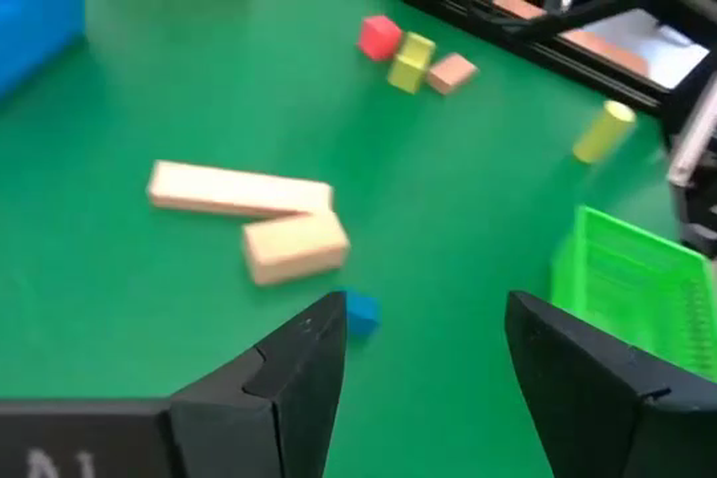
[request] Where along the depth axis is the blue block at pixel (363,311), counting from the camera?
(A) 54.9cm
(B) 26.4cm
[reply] (B)
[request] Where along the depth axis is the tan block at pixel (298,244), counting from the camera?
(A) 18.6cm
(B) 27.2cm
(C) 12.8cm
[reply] (B)
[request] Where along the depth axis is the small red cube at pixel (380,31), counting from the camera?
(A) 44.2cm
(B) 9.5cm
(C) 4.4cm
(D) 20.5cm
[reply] (A)
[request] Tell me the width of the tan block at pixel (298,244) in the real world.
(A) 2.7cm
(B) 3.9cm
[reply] (B)
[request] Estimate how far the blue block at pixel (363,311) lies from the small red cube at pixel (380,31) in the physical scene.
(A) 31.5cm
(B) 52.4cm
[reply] (A)
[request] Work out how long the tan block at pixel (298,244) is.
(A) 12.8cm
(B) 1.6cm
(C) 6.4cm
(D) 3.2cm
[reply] (C)
